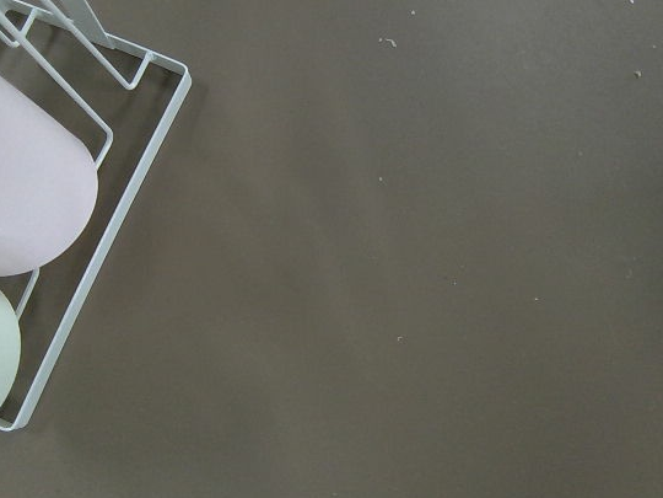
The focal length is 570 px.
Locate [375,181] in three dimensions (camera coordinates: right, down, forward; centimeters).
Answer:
(2.6, -4.1, 34.6)

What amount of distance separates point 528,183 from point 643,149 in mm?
78

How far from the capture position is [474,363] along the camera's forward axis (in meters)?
0.327

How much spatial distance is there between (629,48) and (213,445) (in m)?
0.355

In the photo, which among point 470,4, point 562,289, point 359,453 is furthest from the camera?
point 470,4

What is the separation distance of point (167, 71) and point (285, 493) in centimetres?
25.6

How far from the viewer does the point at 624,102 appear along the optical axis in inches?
14.46

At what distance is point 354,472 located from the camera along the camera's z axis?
31.1cm

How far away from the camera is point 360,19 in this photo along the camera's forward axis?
14.47 inches

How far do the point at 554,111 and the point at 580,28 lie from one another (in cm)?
6.2

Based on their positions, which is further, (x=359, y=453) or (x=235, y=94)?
(x=235, y=94)

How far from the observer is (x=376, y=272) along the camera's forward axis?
334 millimetres

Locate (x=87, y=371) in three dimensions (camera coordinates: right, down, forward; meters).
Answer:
(-0.135, 0.068, 0.312)

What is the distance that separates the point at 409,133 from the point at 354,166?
0.041 metres

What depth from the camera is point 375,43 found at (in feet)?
1.196

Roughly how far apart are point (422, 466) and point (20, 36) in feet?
0.934

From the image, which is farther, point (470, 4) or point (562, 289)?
point (470, 4)

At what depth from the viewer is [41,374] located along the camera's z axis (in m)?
0.300

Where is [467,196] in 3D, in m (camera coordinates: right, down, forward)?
(0.082, -0.032, 0.348)

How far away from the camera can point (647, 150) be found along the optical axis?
0.362 m

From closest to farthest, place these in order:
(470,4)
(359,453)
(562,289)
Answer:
(359,453), (562,289), (470,4)

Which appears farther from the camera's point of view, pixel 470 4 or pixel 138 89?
pixel 470 4

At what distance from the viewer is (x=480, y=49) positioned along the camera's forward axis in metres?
0.368
